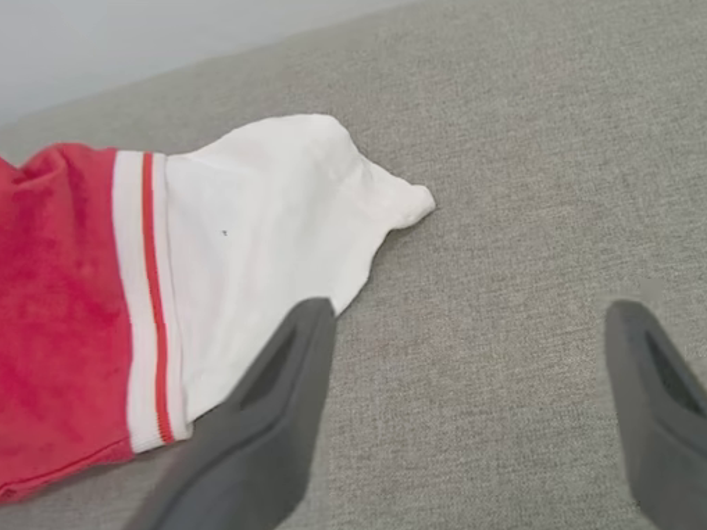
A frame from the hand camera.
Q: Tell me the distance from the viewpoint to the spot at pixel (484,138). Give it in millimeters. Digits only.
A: 284
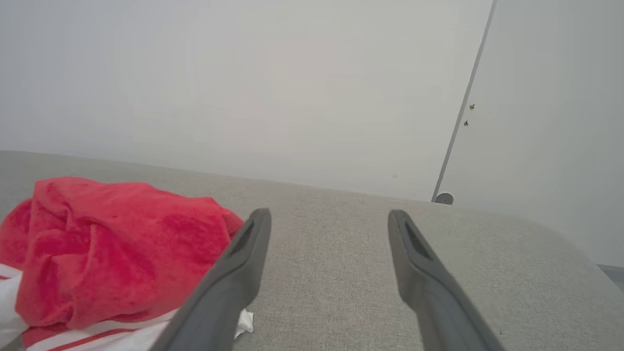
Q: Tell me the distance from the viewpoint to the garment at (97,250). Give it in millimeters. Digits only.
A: 207
